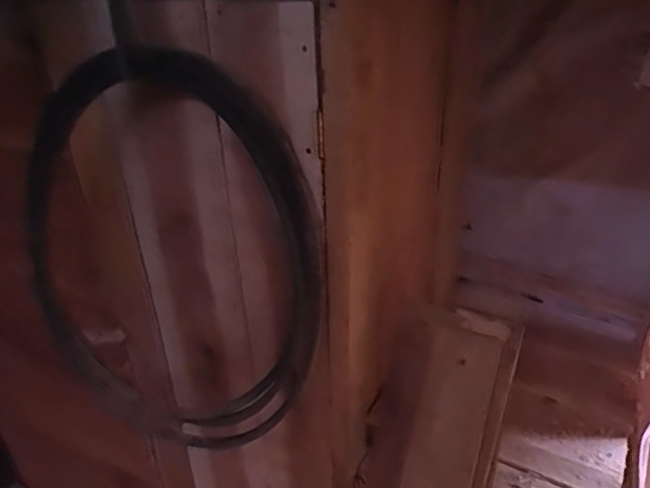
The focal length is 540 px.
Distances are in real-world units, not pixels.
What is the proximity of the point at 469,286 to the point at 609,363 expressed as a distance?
13.66 inches

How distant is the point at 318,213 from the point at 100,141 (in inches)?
11.62

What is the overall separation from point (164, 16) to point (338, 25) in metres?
0.175

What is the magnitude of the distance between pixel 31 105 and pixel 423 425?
60.4cm

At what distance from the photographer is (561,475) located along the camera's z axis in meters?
0.827

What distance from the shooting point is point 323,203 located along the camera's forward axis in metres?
0.594

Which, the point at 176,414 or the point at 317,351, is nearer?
the point at 317,351

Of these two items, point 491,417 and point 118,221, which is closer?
point 491,417

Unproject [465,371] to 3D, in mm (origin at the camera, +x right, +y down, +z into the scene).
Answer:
(178, 161, 685)

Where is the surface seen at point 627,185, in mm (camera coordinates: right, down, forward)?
(522, -100, 932)

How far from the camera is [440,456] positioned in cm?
70.0

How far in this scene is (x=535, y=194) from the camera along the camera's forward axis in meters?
1.015

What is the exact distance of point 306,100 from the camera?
0.547m

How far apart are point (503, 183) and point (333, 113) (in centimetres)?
62.1

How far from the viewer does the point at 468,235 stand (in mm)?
1181

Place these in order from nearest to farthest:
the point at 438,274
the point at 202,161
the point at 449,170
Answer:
the point at 202,161
the point at 449,170
the point at 438,274

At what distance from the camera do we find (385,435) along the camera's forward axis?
30.42 inches

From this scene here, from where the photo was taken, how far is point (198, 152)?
0.623 m

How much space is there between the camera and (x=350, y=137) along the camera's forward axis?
1.811ft

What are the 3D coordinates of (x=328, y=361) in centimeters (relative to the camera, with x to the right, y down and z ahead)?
(0.4, 15.1, 69.4)

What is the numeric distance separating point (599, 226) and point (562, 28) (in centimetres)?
35.1

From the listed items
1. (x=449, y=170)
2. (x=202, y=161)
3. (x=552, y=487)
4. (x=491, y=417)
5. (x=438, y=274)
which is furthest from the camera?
(x=438, y=274)

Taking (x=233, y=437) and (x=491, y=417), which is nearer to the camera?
(x=491, y=417)
